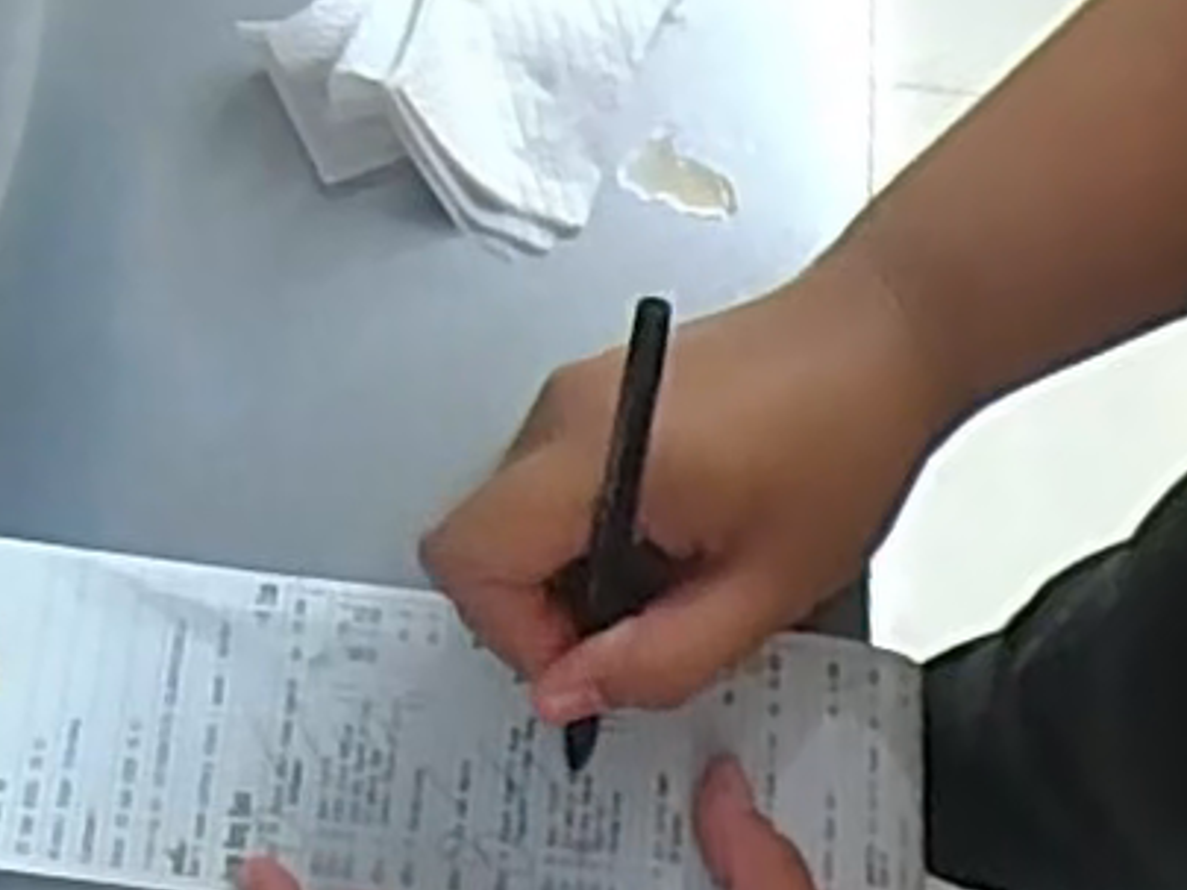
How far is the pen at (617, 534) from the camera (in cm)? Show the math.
Opposite edges: (671, 319), (563, 753)
Real span parallel to the image plane ~ 9.7 cm
Apparent span = sqrt((671 - 563)**2 + (753 - 319)**2) = 447 px
Focal length ~ 1900 px
Depth = focal length * real span / apparent span = 1900 * 9.7 / 447 = 41.2 cm
